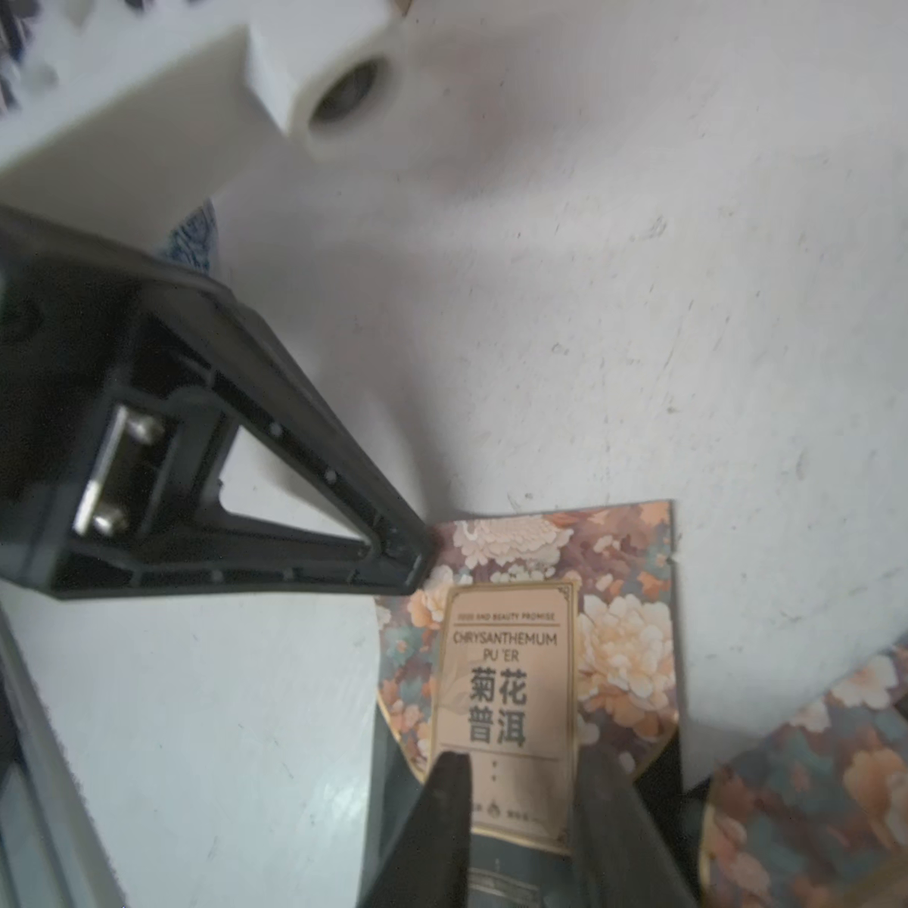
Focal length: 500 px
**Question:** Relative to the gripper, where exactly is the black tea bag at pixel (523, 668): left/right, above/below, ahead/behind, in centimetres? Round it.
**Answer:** Right: 1 cm, up: 0 cm, forward: 2 cm

